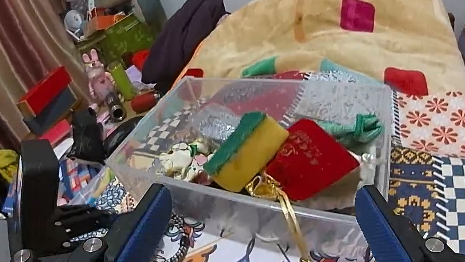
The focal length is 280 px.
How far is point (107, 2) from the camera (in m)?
1.54
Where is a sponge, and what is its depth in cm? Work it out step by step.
Position in the image: (251, 151)
Opposite edges: (219, 185), (272, 118)
Span in pixels = √((272 - 219)² + (185 - 118)²) = 85 px
Physical span ≈ 6.6 cm
Depth = focal length · physical span / span in pixels = 280 · 6.6 / 85 = 21.7 cm
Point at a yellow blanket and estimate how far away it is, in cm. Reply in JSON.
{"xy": [336, 33], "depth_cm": 61.4}
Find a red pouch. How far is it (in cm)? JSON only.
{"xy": [311, 164], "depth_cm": 20.2}
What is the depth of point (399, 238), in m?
0.08
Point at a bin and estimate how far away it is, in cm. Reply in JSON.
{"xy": [190, 193], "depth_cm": 21.1}
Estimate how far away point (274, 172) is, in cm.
20.2
